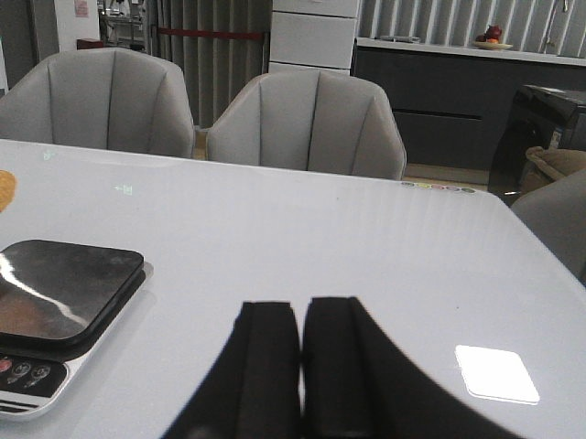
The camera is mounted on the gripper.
### What is the distance between the camera and the point at (300,92)?
Somewhere near 45.6 in.

### Find a scale. Give the pixel, then the depth in inches. If something is missing from the image, reply "absent".
(54,293), 15.2 in

### From where this photo was taken, how far away is the point at (274,115)?
The camera is 45.2 in from the point at (274,115).

